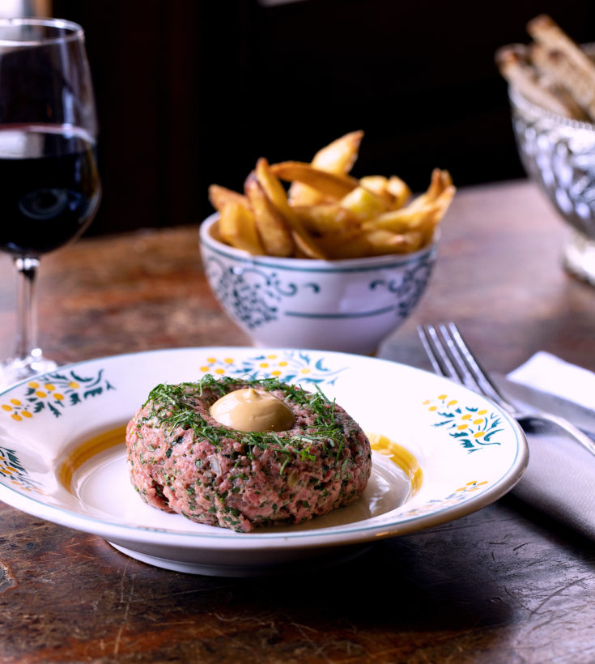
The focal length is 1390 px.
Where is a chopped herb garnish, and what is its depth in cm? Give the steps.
Pixel: (188, 418)
Opposite edges: (146, 405), (342, 431)
Size in the image = sqrt((342 - 146)**2 + (431 - 405)**2) = 198 px
True size ~ 8.9 cm
Distance = focal length * true size / size in the image = 1390 * 8.9 / 198 = 62.5 cm
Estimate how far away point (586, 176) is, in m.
0.95
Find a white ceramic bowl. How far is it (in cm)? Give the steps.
Pixel: (315, 295)
Opposite edges: (210, 283), (417, 303)
Size in the image = sqrt((417 - 210)**2 + (303 - 283)**2) = 208 px
True size ~ 12.4 cm
Distance = focal length * true size / size in the image = 1390 * 12.4 / 208 = 82.9 cm
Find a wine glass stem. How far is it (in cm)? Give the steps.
Pixel: (26, 306)
Opposite edges: (24, 359), (26, 257)
Size in the image = sqrt((26 - 24)**2 + (359 - 257)**2) = 102 px
True size ~ 6.0 cm
Distance = focal length * true size / size in the image = 1390 * 6.0 / 102 = 81.8 cm
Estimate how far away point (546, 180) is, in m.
0.99
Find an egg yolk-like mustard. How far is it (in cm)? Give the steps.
Pixel: (252, 411)
Opposite edges: (210, 406), (295, 416)
Size in the image = sqrt((295 - 210)**2 + (416 - 406)**2) = 86 px
True size ~ 3.8 cm
Distance = focal length * true size / size in the image = 1390 * 3.8 / 86 = 61.4 cm
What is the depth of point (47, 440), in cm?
67.2
